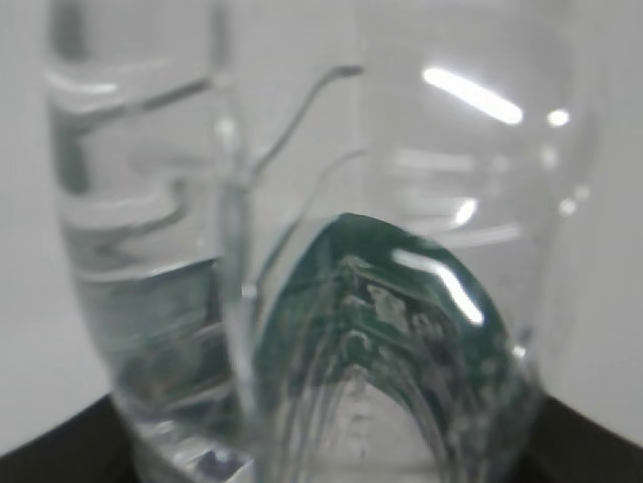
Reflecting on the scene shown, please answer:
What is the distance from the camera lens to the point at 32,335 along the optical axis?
0.30m

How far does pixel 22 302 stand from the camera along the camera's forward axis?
0.967 feet

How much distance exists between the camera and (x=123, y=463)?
0.06 m

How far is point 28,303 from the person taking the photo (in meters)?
0.30

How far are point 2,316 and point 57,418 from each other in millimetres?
83

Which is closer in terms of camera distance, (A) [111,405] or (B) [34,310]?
(A) [111,405]

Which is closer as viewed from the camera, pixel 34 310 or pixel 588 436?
pixel 588 436

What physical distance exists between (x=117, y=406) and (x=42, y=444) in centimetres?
1.3

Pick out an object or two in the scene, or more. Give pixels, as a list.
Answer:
- ribbed bottle (332, 201)

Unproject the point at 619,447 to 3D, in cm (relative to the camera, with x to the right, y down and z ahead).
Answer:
(4.0, 3.0, 6.6)

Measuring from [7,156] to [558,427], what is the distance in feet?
0.98

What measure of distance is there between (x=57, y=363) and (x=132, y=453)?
0.31m

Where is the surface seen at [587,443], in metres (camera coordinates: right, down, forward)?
(0.036, 0.030, 0.067)

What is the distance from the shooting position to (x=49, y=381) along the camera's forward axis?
1.049 ft

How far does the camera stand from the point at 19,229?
11.30 inches

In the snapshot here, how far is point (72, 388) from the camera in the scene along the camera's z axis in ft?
1.11

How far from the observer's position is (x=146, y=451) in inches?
2.73
